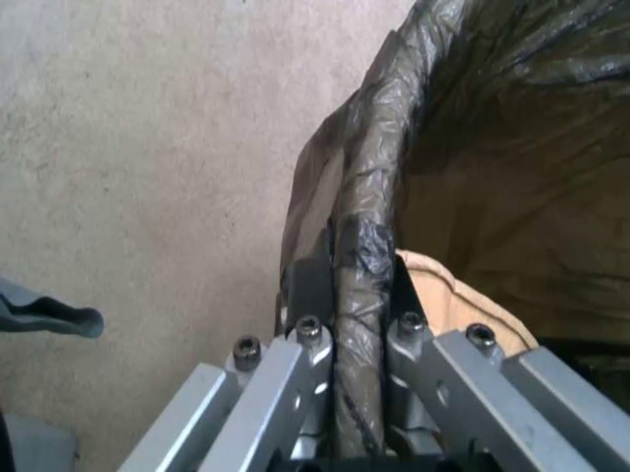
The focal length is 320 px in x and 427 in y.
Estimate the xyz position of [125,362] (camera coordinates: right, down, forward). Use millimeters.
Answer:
(-205, 102, 347)

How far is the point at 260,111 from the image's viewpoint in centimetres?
46.3

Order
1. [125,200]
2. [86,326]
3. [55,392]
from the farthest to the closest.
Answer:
1. [125,200]
2. [55,392]
3. [86,326]

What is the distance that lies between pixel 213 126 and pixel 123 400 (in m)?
0.276

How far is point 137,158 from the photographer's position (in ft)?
1.361

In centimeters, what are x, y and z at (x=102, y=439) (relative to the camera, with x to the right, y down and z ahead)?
(-21.8, 15.7, 32.8)

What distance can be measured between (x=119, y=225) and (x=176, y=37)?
0.241 m

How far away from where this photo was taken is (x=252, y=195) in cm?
42.1

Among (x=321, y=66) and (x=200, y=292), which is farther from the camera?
(x=321, y=66)

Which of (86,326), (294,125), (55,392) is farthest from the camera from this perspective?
(294,125)

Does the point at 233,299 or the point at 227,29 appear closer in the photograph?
the point at 233,299

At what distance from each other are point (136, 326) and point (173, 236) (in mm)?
87

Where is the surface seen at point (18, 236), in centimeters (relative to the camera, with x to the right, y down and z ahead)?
(-34.0, -0.2, 36.4)

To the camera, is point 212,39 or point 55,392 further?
point 212,39

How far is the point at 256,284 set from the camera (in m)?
0.387

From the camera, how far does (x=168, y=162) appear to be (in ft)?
1.376

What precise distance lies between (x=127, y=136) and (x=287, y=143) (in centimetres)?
21.3

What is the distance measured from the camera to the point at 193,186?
0.414 metres

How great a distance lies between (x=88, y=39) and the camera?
46.1cm

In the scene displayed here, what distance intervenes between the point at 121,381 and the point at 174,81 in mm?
310

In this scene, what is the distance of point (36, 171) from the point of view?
389 mm

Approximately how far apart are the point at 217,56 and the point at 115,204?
222 millimetres

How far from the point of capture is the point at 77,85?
0.435 m
